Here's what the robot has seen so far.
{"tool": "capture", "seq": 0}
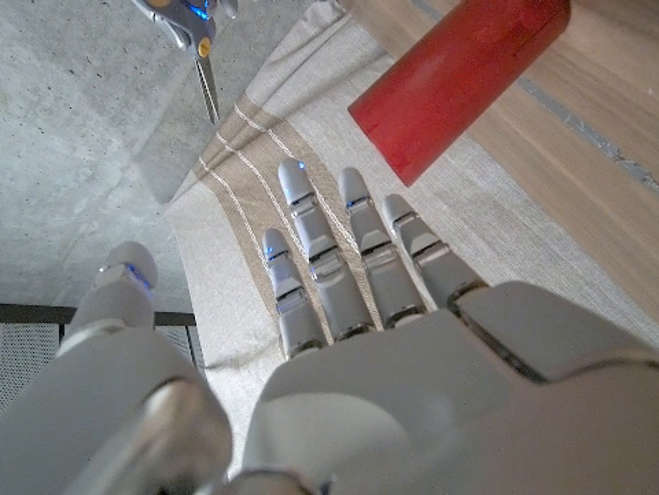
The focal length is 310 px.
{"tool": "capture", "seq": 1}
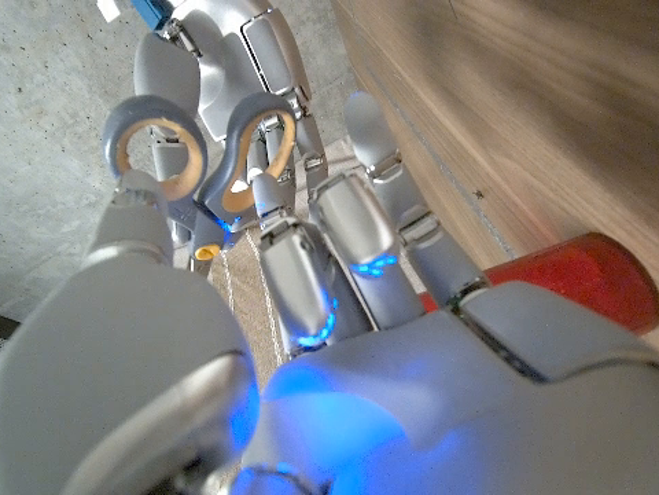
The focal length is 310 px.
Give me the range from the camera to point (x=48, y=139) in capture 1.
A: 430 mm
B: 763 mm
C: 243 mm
B
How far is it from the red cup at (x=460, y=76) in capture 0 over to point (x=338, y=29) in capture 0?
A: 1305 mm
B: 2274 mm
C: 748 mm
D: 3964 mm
C
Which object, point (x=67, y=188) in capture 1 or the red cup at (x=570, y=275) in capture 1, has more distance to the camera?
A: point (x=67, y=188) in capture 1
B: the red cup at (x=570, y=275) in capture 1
A
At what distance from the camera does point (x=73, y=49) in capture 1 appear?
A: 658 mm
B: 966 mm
A
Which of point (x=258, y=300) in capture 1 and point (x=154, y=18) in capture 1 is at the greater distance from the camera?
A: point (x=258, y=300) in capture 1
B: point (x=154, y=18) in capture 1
A
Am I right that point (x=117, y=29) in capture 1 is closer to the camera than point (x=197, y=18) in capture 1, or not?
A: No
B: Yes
A
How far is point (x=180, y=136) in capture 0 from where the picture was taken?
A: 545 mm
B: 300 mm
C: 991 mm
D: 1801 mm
C
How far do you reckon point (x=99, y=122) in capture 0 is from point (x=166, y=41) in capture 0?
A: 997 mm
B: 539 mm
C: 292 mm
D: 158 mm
C
